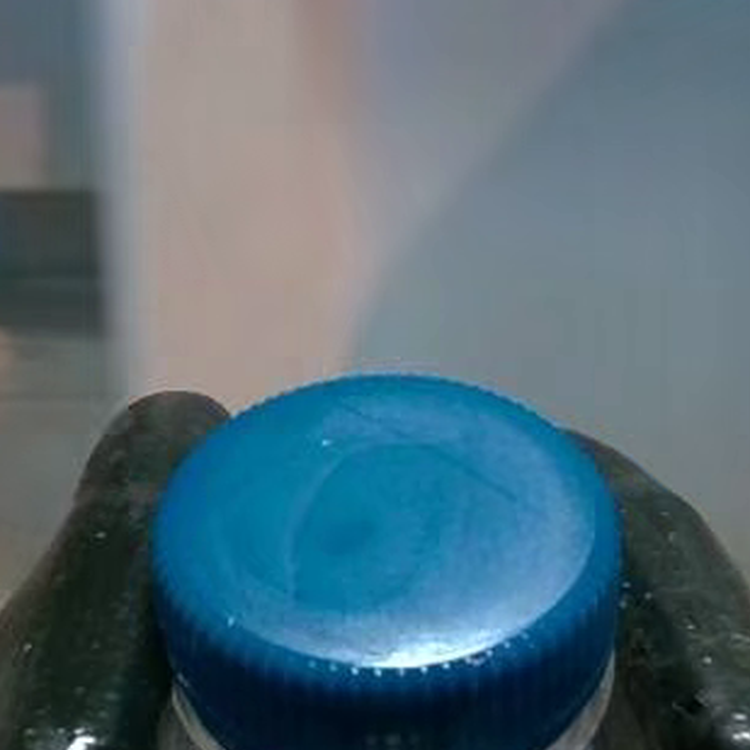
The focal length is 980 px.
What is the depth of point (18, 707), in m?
0.059
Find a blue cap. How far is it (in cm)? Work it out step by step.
Position in the image: (389, 547)
Edge pixels: (158, 589), (615, 589)
Size in the image = 615 − 158 = 457 px
Actual size ≈ 2.9 cm
Depth = focal length × actual size / size in the image = 980 × 2.9 / 457 = 6.2 cm
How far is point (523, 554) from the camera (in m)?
0.061
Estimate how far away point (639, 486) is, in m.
0.076
